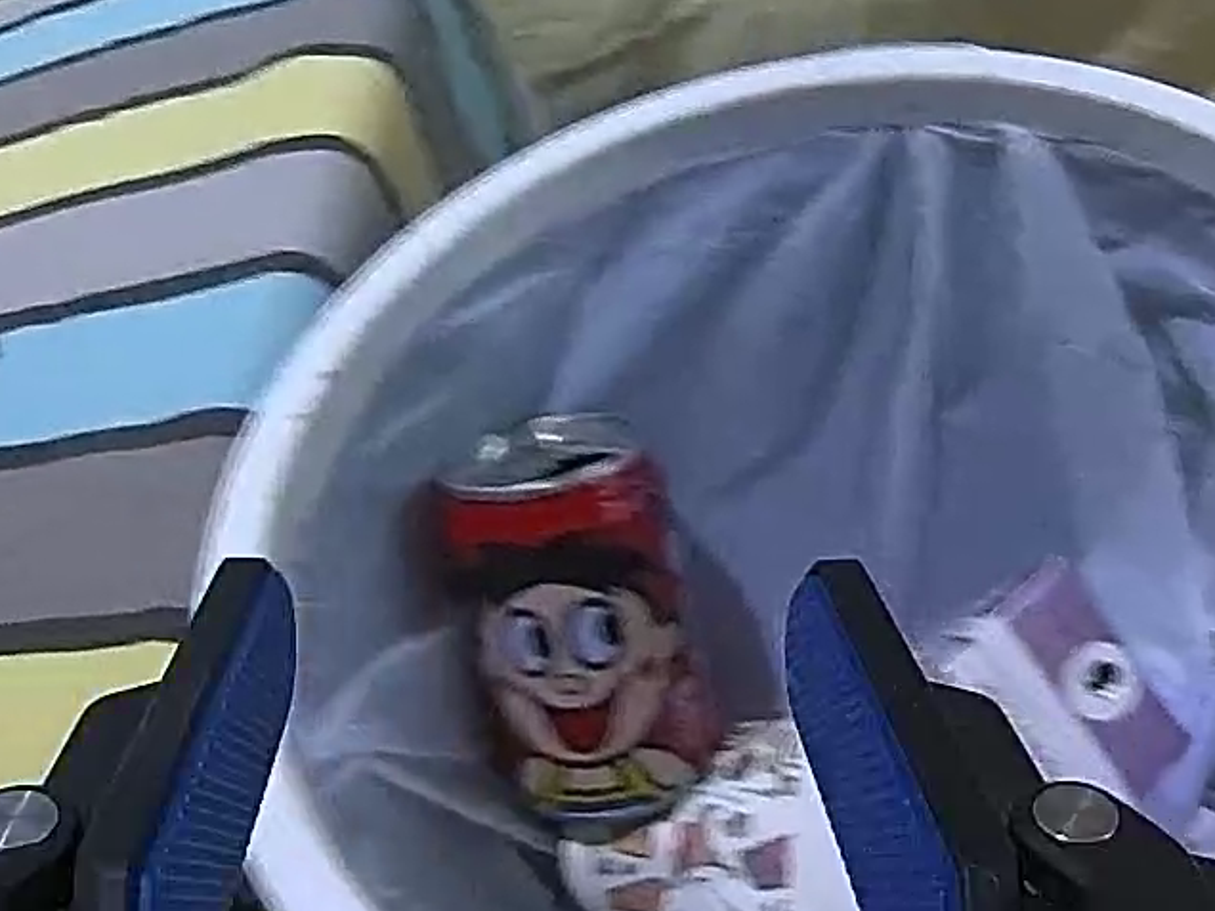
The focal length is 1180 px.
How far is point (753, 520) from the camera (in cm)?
30.6
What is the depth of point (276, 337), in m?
0.27
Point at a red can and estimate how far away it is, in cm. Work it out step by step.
Location: (553, 512)
Opposite edges: (472, 651), (680, 603)
Apparent span = √((680 - 472)² + (651 - 603)²) = 213 px
Real span ≈ 4.8 cm
Depth = focal length × real span / apparent span = 1180 × 4.8 / 213 = 26.6 cm
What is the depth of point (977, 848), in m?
0.07
